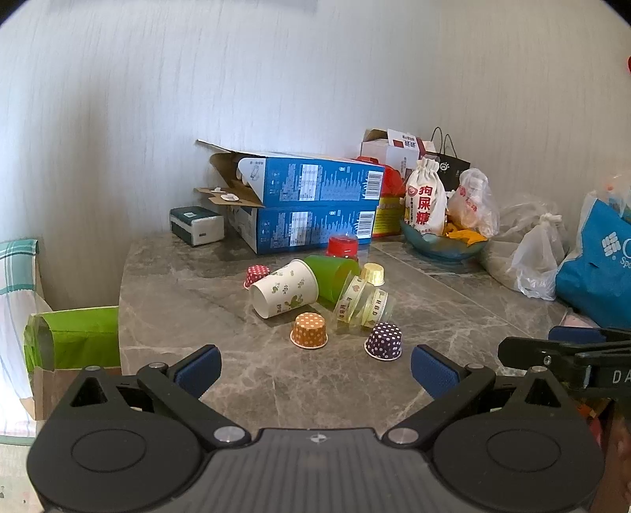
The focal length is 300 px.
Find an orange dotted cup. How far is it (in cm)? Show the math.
Location: (310, 326)
Endpoints: (308, 312), (308, 348)
Size in the image = 348 - 312 = 36 px
Real size ~ 4.7 cm
Distance from the camera = focal length * real size / size in the image = 300 * 4.7 / 36 = 39.2 cm
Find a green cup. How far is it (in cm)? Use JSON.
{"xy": [331, 271], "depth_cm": 44.2}
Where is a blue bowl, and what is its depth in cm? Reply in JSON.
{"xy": [434, 246], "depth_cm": 66.3}
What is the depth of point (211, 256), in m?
0.61
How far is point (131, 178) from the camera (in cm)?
61.9
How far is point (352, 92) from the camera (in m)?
0.84
